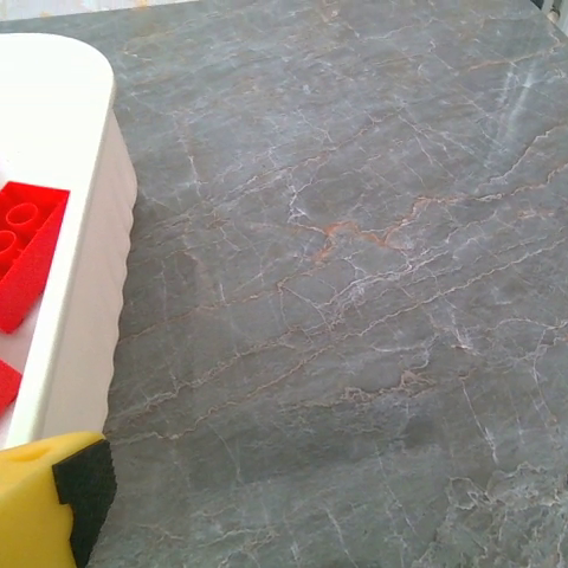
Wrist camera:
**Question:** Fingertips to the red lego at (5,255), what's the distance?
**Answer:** 16.8 centimeters.

